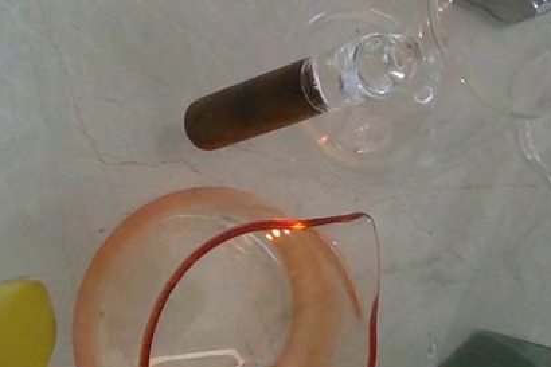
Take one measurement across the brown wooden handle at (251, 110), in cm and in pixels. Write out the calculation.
Real size ≈ 2.0 cm
Edge pixels: (241, 83), (260, 133)
Size in the image = √((260 − 241)² + (133 − 83)²) = 53 px
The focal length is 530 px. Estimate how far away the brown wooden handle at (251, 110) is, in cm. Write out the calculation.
Distance from the camera = focal length × real size / size in the image = 530 × 2.0 / 53 = 20.0 cm
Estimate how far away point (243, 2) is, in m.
0.270
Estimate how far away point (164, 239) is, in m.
0.230
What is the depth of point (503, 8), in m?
0.336
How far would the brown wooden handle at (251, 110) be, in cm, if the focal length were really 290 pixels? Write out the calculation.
Distance from the camera = focal length × real size / size in the image = 290 × 2.0 / 53 = 10.9 cm
